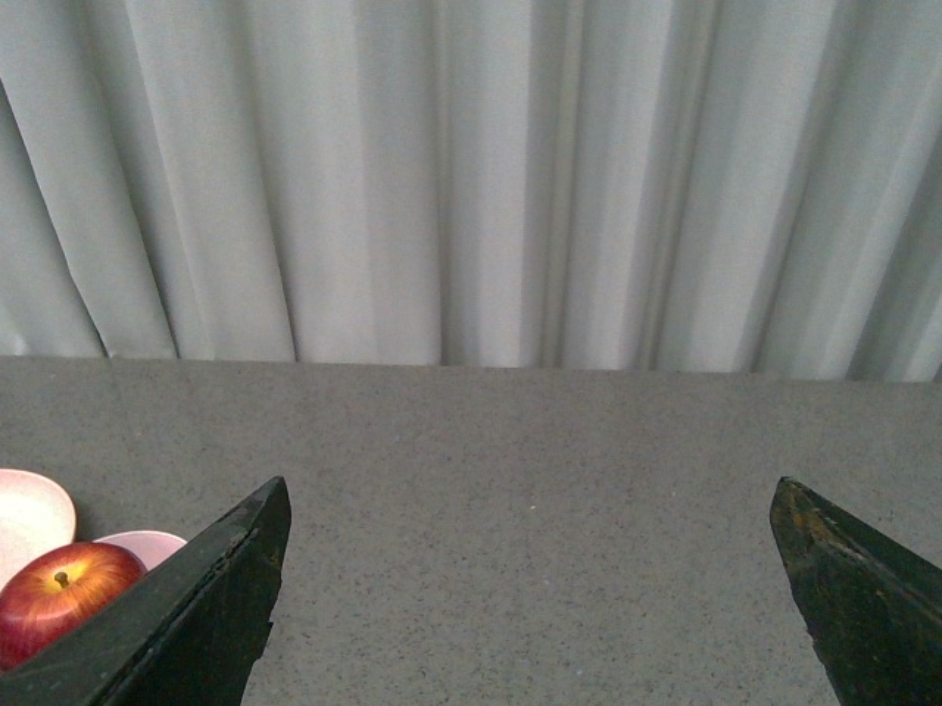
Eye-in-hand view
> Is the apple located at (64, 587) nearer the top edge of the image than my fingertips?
No.
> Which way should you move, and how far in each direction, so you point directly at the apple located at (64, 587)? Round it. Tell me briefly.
The offset is 24 cm left and 21 cm down.
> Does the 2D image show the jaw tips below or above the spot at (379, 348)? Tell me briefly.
The jaw tips appear below the spot at (379, 348) in the 2D image.
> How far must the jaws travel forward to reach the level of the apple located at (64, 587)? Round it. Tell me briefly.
Still 14 cm.
